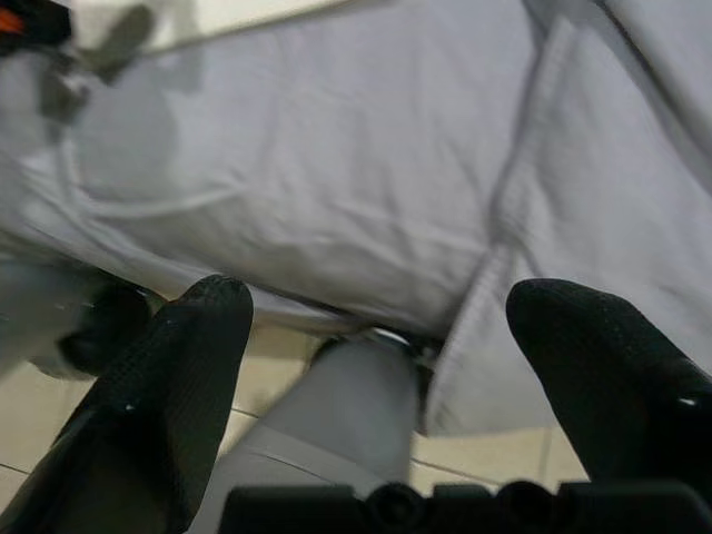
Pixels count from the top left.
I'd like to know the distance between the spot at pixel (402, 255) and the spot at pixel (83, 19). [m]

It's about 0.230m.

closer to camera: the spot at pixel (615, 197) or the spot at pixel (57, 199)?

That's the spot at pixel (615, 197).

Which of the two, the spot at pixel (83, 19) or the spot at pixel (167, 451), is further from the camera?

It would be the spot at pixel (83, 19).

The spot at pixel (402, 255) is how far from the camera? [m]

Approximately 0.240m.

What distance separates the spot at pixel (615, 197) from the spot at pixel (57, 199)? [m]

Roughly 0.318m in a straight line.

Measure the spot at pixel (259, 141) to the spot at pixel (423, 139), straight line. [m]

I get 0.089m.

